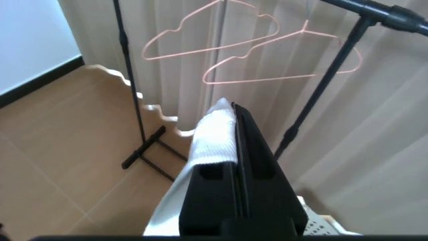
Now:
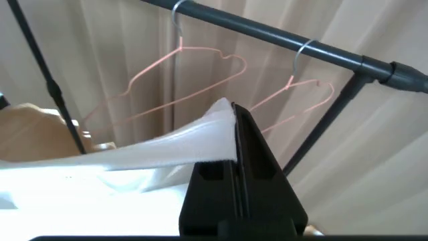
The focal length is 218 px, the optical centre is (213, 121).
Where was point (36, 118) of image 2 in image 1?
[102, 78]
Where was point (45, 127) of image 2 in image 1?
[108, 86]
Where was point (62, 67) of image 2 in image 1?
[129, 31]
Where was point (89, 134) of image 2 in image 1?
[141, 95]
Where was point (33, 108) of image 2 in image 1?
[101, 69]
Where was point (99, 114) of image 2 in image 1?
[152, 76]
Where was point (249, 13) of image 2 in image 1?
out of view
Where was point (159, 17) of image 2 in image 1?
out of view
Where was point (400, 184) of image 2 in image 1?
out of view
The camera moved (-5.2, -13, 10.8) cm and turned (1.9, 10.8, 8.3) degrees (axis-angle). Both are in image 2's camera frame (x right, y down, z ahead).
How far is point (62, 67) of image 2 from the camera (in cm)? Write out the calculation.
Match in image 1: (129, 31)
Lens distortion: small
With the camera's turn undone = (129, 31) rotated by (-1.9, -10.8, -8.3) degrees = (66, 48)
Disparity in y = 48 − 67 = -19 px
Pixels from centre = 48 − 121 = -73 px
Depth = (focal length × move down − pixels from centre × move ahead) / disparity = (218 × (-13) − (-73) × 10.8) / (-19) = (-2834 − (-788.4)) / (-19) = -2045.6 / (-19) = 107.7 cm
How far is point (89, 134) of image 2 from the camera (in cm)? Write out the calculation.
Match in image 1: (141, 95)
Lens distortion: small
With the camera's turn undone = (141, 95) rotated by (-1.9, -10.8, -8.3) degrees = (89, 115)
Disparity in y = 115 − 134 = -19 px
Pixels from centre = 115 − 121 = -6 px
Depth = (focal length × move down − pixels from centre × move ahead) / disparity = (218 × (-13) − (-6) × 10.8) / (-19) = (-2834 − (-64.8)) / (-19) = -2769.2 / (-19) = 145.7 cm
